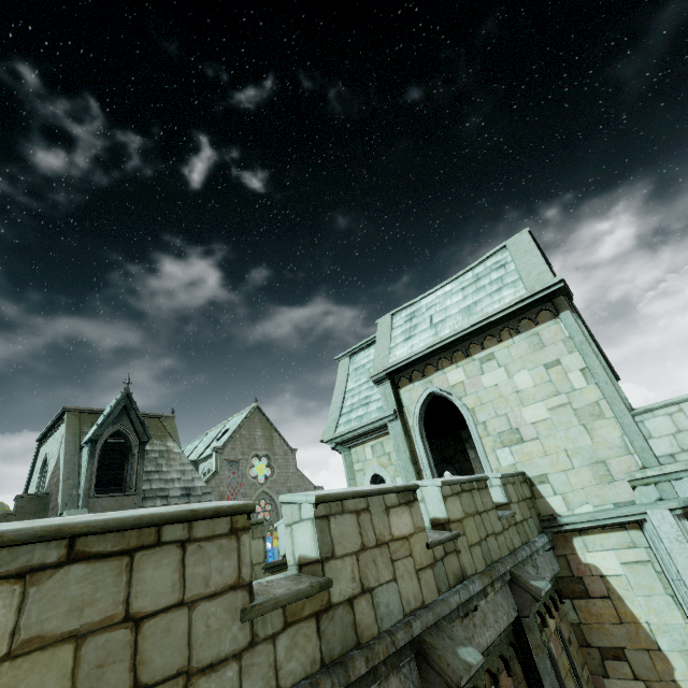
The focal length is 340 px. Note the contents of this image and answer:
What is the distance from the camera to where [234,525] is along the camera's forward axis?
311 centimetres

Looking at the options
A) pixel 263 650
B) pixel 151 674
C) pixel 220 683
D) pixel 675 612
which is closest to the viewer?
pixel 151 674

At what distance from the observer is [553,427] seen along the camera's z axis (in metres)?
9.27

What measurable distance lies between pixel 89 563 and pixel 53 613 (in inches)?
10.9

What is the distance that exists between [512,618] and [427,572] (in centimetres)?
247

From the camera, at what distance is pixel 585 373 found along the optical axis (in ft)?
29.7

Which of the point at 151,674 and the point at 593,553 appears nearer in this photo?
the point at 151,674

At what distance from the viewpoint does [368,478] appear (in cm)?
1280

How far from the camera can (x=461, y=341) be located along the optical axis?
11328 mm

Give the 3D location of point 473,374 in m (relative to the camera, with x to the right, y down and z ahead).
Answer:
(4.17, 0.99, 11.06)

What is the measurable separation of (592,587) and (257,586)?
8751mm

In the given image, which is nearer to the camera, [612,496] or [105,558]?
[105,558]

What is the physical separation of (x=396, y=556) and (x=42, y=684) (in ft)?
11.6

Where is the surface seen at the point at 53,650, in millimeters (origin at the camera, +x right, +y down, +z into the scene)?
(-1704, 1798, 2016)

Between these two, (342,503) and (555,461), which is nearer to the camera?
(342,503)

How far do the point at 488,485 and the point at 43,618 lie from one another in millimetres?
8279

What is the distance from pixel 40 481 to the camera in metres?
20.7

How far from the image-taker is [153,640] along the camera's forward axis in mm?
2352

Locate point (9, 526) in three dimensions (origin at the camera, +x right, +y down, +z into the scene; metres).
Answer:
(-2.17, 1.18, 2.23)

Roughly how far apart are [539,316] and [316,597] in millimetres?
9647

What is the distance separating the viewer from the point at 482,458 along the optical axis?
10.3m

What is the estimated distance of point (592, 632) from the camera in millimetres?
7848

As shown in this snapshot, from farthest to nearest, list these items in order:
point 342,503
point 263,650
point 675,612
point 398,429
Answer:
1. point 398,429
2. point 675,612
3. point 342,503
4. point 263,650
